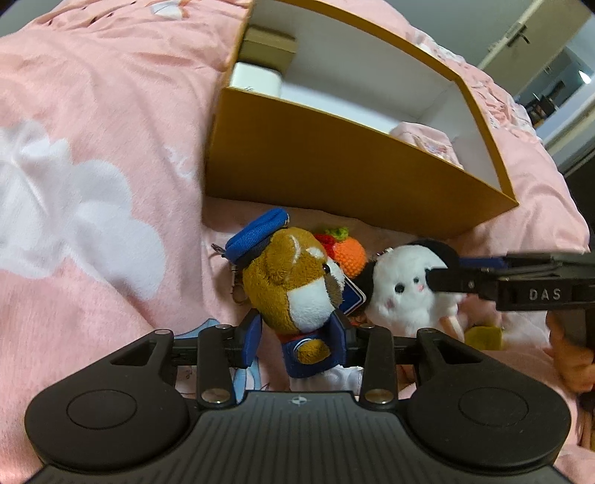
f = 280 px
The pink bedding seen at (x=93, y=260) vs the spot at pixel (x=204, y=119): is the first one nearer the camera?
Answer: Yep.
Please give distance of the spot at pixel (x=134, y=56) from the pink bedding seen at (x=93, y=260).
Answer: The direct distance between the spot at pixel (x=134, y=56) and the pink bedding seen at (x=93, y=260) works out to 0.21 m.
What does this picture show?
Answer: A black gripper with blue fingertips is at a brown and white plush toy on pink bedding, with other small plush toys and an open box nearby and another gripper at the right.
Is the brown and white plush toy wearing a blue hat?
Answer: Yes, it is.
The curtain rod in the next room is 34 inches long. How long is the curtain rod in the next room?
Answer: 34 inches
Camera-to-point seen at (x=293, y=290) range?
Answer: Seen from the camera, the point seen at (x=293, y=290) lies at a depth of 0.14 m.
